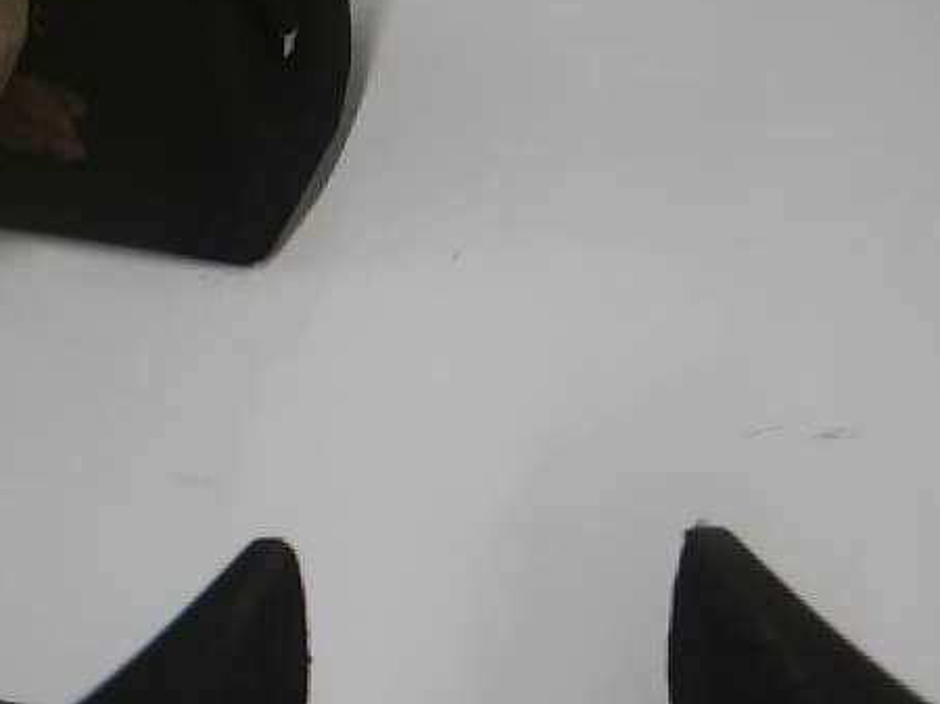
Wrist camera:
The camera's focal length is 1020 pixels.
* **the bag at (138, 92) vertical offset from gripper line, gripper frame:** Up 0.6 inches
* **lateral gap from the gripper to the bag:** Left 5.3 inches
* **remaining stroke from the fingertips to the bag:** 12.9 inches
